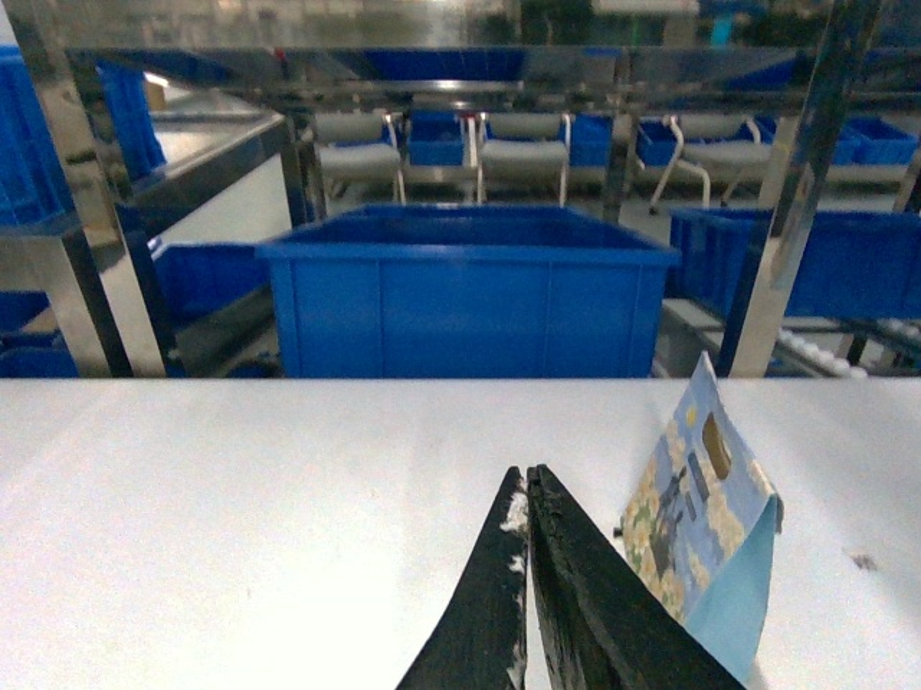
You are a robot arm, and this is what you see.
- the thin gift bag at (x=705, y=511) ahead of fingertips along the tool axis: 6.0in
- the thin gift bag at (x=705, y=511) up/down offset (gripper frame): Down by 6.4in
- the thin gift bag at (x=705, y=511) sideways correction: Right by 4.7in
